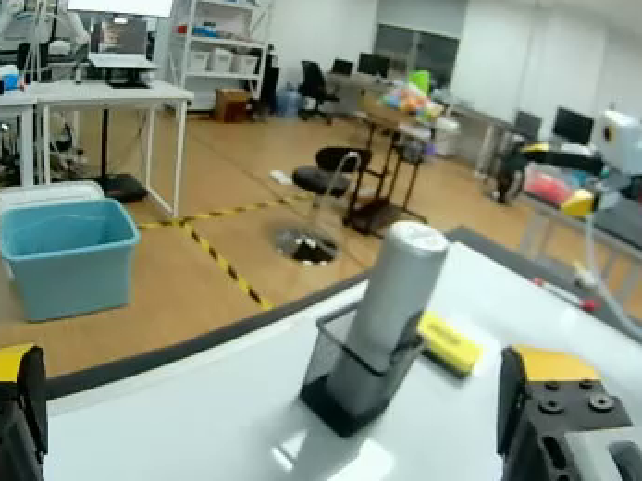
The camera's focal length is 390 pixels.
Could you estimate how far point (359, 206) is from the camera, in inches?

approximately 109.0 in

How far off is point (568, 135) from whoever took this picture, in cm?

approximately 386.6 cm

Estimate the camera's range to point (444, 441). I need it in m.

approximately 0.345 m

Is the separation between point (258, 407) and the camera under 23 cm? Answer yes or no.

no

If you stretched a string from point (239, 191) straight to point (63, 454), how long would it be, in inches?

approximately 101.9 in

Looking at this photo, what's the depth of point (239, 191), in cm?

approximately 273.6 cm

